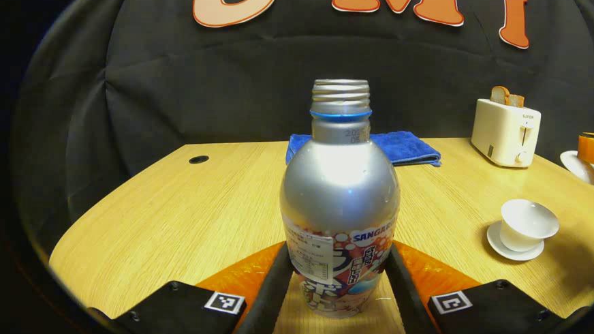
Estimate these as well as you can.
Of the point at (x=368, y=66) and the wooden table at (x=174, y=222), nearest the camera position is the wooden table at (x=174, y=222).
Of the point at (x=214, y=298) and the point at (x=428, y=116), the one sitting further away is the point at (x=428, y=116).
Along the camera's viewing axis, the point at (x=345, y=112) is 3.3 inches out.
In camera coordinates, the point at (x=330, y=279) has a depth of 4.1 inches.
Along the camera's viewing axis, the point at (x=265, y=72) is 19.8 inches out.
